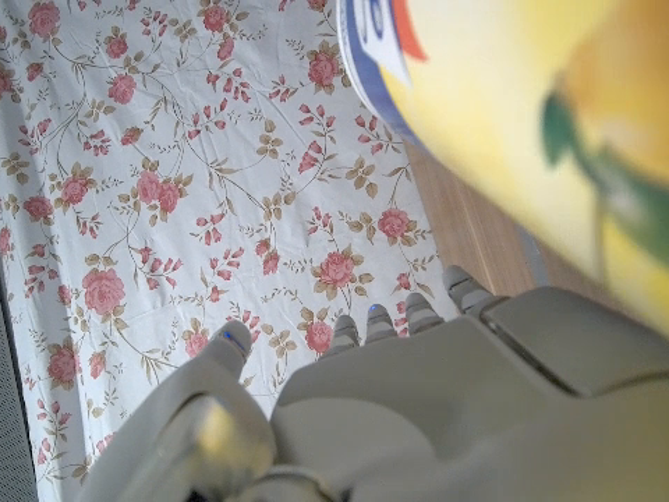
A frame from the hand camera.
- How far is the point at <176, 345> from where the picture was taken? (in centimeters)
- The depth is 54 cm.
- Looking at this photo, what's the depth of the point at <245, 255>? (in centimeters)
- Somewhere near 55 cm.
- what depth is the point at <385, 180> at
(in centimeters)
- About 54 cm from the camera.
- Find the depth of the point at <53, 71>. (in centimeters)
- About 63 cm.
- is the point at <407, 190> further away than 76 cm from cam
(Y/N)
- N
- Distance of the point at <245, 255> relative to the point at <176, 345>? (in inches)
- That's roughly 8 in.
